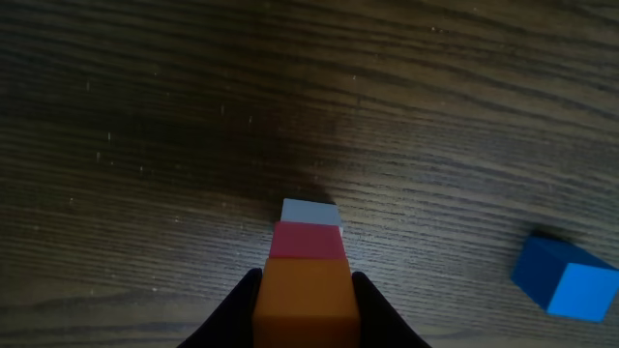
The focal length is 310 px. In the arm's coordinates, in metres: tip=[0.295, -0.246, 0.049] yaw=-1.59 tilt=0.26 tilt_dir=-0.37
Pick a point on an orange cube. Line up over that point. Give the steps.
Orange cube: at (305, 301)
Spot straight below the gripper: (303, 290)
Error right in the image ≈ 0.000 m
Error up in the image ≈ 0.009 m, after correcting for the viewing angle (in raw pixels, the point is below the landing spot)
Image right, in the arm's axes = (cos(yaw), sin(yaw)) = (cos(-1.59), sin(-1.59)) = (-0.019, -1.000)
Image up, in the arm's axes = (-sin(yaw), cos(yaw)) = (1.000, -0.019)
Move = error right × image right + error up × image up = 0.000 × (-0.019, -1.000) + 0.009 × (1.000, -0.019) = (0.009, 0.000) m
New position = tip + move = (0.295, -0.246) + (0.009, 0.000) = (0.304, -0.246) m
Distance to move = √(0.009² + 0.000²) = 0.009 m
Lined up already (within 0.02 m)? 0.009 < 0.02, so yes
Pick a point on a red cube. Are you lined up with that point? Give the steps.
Red cube: at (308, 240)
Spot straight below the gripper: (303, 290)
Error right in the image ≈ 0.002 m
Error up in the image ≈ 0.010 m
Image right, in the arm's axes = (cos(yaw), sin(yaw)) = (cos(-1.59), sin(-1.59)) = (-0.019, -1.000)
Image up, in the arm's axes = (-sin(yaw), cos(yaw)) = (1.000, -0.019)
Move = error right × image right + error up × image up = 0.002 × (-0.019, -1.000) + 0.010 × (1.000, -0.019) = (0.010, -0.002) m
New position = tip + move = (0.295, -0.246) + (0.010, -0.002) = (0.305, -0.248) m
Distance to move = √(0.010² + (-0.002)²) = 0.010 m
Lined up (within 0.02 m)? 0.010 < 0.02, so yes
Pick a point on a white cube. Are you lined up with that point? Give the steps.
White cube: at (310, 211)
Spot straight below the gripper: (303, 290)
Error right in the image ≈ 0.005 m
Error up in the image ≈ 0.009 m
Image right, in the arm's axes = (cos(yaw), sin(yaw)) = (cos(-1.59), sin(-1.59)) = (-0.019, -1.000)
Image up, in the arm's axes = (-sin(yaw), cos(yaw)) = (1.000, -0.019)
Move = error right × image right + error up × image up = 0.005 × (-0.019, -1.000) + 0.009 × (1.000, -0.019) = (0.009, -0.005) m
New position = tip + move = (0.295, -0.246) + (0.009, -0.005) = (0.304, -0.251) m
Distance to move = √(0.009² + (-0.005)²) = 0.010 m
Lined up (within 0.02 m)? 0.010 < 0.02, so yes
